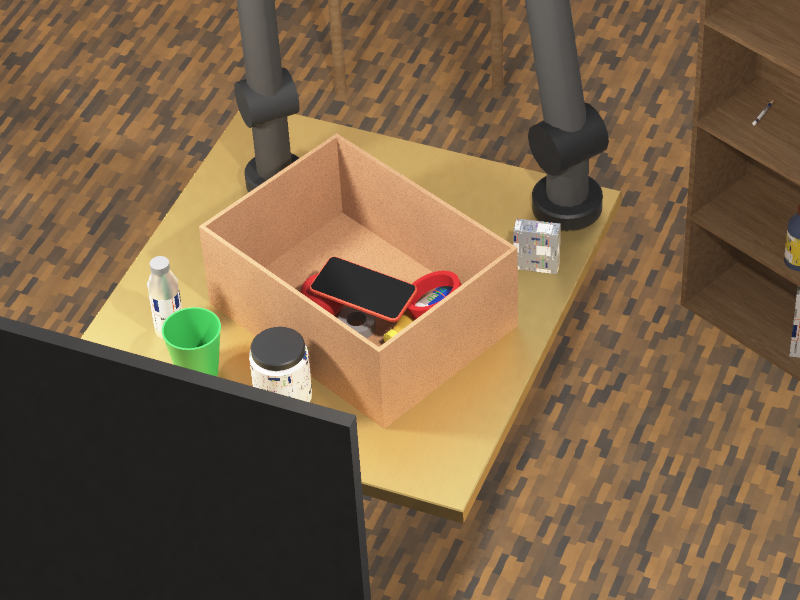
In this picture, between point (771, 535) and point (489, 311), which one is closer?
point (489, 311)

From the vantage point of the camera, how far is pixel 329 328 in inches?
133.12

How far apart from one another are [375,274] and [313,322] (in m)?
0.176

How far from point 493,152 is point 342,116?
0.387 metres

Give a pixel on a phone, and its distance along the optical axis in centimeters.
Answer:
[363, 289], 352.2 centimeters

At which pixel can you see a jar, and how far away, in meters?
(281, 363), 3.373 meters

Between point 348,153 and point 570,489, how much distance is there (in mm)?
1173

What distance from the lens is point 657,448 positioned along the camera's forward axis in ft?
15.154

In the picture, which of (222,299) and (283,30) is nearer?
(222,299)

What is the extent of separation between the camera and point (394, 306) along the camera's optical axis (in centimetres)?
349.5

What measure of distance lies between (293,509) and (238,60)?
2890 millimetres

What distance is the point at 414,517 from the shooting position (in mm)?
4516

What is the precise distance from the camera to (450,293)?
3.485 meters

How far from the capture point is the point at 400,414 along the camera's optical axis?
3.442m

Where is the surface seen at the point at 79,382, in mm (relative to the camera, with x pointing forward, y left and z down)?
(2814, 401, 103)

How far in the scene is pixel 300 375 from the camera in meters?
3.404

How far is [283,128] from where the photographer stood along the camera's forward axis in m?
3.721

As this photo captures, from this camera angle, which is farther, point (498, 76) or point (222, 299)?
point (498, 76)

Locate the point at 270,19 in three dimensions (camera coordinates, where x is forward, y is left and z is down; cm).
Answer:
(356.3, 20.5, -44.4)
